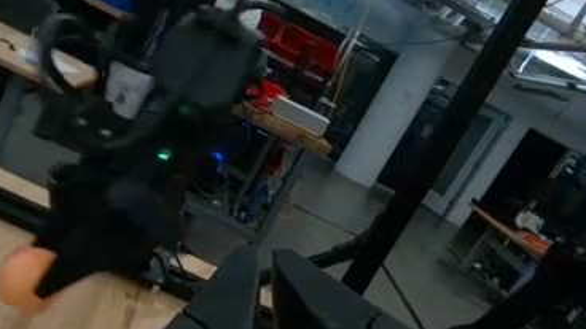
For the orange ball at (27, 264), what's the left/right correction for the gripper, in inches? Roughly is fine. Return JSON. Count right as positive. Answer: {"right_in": -6}
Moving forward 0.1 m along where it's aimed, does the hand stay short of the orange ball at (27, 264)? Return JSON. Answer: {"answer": true}
